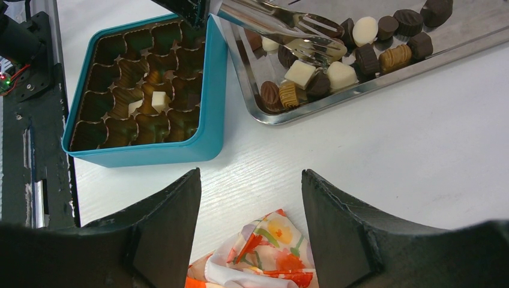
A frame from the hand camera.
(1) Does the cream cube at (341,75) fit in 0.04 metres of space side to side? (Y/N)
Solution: Y.
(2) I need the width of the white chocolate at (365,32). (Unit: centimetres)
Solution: ~2.7 centimetres.
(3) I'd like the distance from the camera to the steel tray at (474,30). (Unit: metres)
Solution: ~0.283 metres.
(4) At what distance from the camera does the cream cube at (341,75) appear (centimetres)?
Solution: ~28.9 centimetres.
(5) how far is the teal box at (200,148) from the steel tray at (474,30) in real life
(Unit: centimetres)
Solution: ~32.6 centimetres.
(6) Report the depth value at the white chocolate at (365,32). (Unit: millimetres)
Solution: ~298 millimetres.
